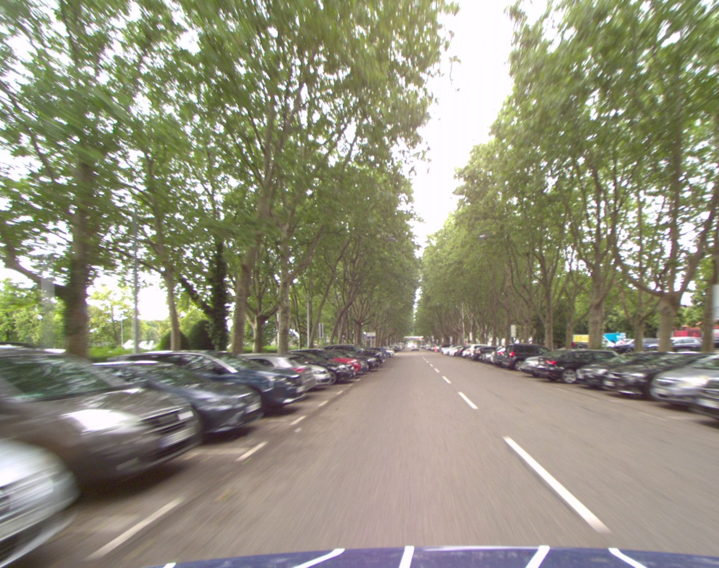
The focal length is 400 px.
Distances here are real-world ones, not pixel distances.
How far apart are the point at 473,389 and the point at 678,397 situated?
6635 millimetres

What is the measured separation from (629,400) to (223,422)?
1120 cm

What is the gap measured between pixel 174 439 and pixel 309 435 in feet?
9.66

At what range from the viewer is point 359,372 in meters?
19.0

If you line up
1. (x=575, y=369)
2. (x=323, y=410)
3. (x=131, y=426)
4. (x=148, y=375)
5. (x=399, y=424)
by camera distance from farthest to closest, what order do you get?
(x=575, y=369) > (x=323, y=410) > (x=399, y=424) > (x=148, y=375) > (x=131, y=426)

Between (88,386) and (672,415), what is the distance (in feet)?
37.2

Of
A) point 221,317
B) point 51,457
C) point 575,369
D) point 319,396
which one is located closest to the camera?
point 51,457

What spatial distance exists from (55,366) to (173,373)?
249 cm

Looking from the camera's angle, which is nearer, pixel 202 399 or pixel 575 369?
pixel 202 399

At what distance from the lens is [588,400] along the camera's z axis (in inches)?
415

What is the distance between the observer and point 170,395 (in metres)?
6.99

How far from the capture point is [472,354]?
37126 millimetres

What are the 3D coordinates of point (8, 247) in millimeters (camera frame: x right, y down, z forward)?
(-14495, -1267, 19352)

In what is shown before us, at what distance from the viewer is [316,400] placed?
12.4 metres

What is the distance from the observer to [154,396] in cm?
676

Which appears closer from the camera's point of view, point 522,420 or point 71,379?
point 71,379

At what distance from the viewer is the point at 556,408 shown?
9368 millimetres

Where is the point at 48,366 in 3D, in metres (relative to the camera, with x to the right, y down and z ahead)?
(-4.00, 1.14, 5.70)

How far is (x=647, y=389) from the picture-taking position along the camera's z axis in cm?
941

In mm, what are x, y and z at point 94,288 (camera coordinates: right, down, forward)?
(-12085, 443, 20556)

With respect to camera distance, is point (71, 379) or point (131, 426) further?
point (71, 379)

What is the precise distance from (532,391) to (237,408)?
10.2 m

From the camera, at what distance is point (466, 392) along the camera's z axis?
1267cm
